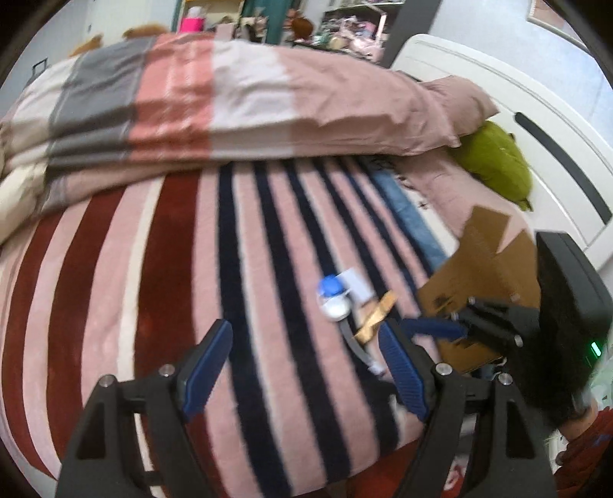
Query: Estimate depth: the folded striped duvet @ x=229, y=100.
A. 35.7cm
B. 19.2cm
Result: A. 35.7cm
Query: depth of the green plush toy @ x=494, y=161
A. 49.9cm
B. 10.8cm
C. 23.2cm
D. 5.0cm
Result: A. 49.9cm
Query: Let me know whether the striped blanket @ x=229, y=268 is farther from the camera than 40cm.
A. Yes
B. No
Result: B. No
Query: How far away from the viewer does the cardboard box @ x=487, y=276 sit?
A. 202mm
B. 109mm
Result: A. 202mm
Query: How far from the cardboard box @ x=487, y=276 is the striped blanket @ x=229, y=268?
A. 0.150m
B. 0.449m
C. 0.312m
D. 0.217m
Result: C. 0.312m
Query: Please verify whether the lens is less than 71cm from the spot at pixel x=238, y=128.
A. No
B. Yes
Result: B. Yes
